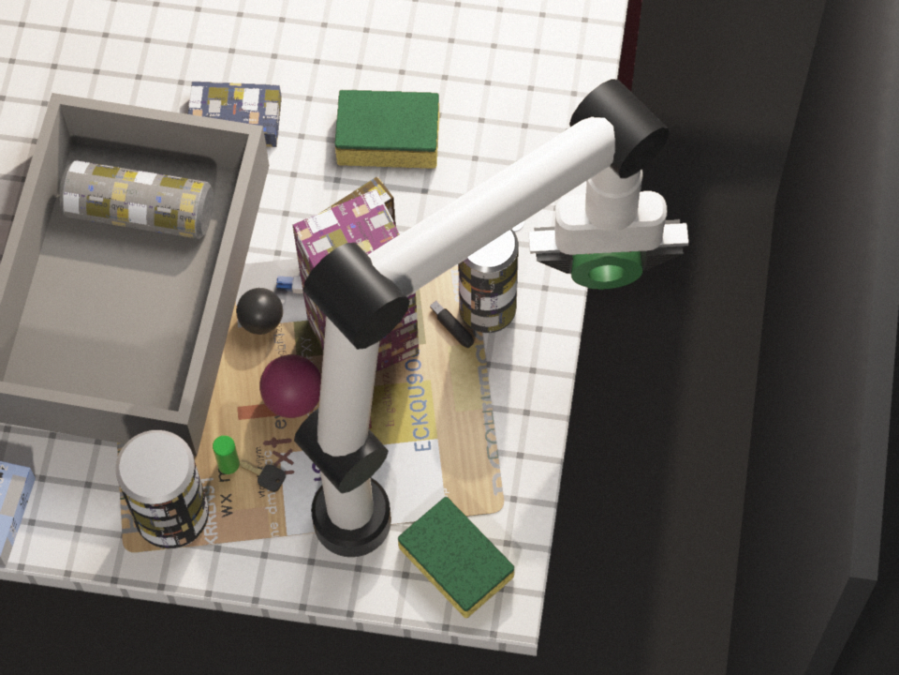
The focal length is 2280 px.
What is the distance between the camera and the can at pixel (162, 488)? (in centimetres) 189
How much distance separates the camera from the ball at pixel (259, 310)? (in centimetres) 205
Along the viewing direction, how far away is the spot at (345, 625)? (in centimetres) 199
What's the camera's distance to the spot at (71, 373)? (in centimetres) 207
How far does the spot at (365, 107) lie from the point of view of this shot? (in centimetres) 214
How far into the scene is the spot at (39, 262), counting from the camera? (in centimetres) 211
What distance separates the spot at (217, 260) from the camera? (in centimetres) 203
